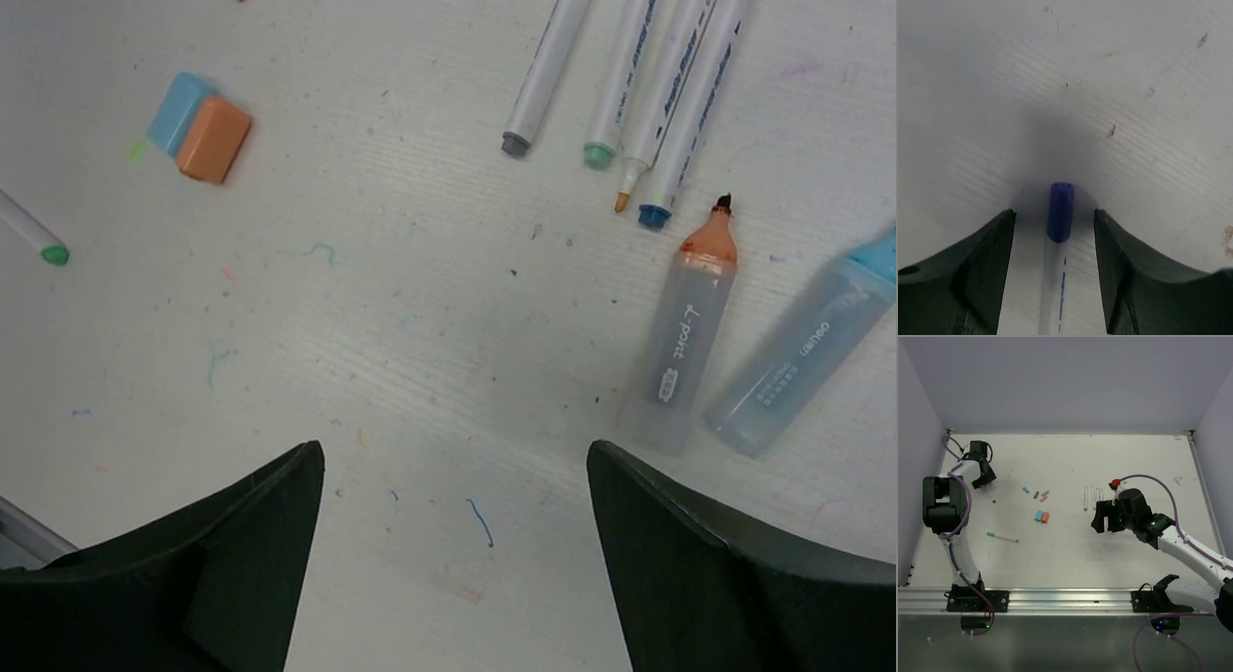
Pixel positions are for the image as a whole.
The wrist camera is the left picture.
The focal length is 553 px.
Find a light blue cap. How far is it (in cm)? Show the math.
Location: (179, 113)
Edge pixels: (155, 145), (204, 78)
Size in pixels = √((204 - 155)² + (145 - 78)²) = 83 px
True size ≈ 4.3 cm
Depth = focal length × true size / size in pixels = 553 × 4.3 / 83 = 28.6 cm
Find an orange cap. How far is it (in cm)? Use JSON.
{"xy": [214, 138], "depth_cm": 27.5}
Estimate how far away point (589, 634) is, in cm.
24.1
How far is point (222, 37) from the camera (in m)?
0.29
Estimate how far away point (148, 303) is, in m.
0.31
